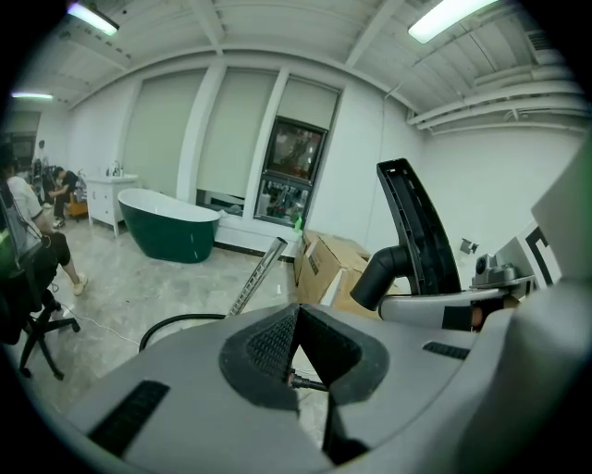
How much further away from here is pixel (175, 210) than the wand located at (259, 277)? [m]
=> 0.99 meters.
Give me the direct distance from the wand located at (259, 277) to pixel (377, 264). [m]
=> 0.27 meters.
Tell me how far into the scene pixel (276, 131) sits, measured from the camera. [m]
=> 1.62 meters.
